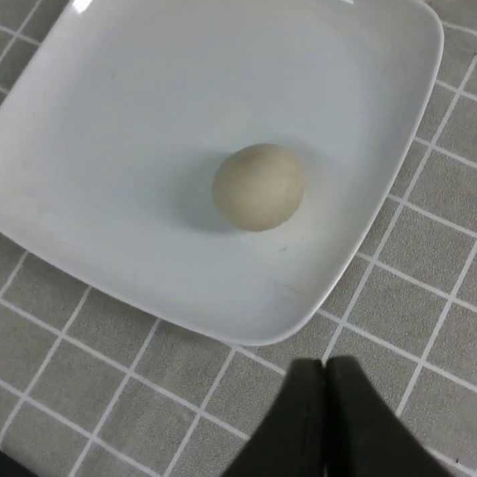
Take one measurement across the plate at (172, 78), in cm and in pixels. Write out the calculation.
True span ≈ 23.5 cm
Edge pixels: (48, 35), (378, 207)
Span in pixels = √((378 − 48)² + (207 − 35)²) = 372 px
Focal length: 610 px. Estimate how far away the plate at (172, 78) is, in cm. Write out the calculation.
Distance = focal length × true span ÷ span in pixels = 610 × 23.5 ÷ 372 = 38.5 cm
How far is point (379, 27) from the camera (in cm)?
37.3
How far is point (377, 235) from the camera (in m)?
0.353
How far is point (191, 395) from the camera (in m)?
0.341
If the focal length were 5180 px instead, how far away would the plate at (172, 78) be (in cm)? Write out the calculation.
Distance = focal length × true span ÷ span in pixels = 5180 × 23.5 ÷ 372 = 327.2 cm
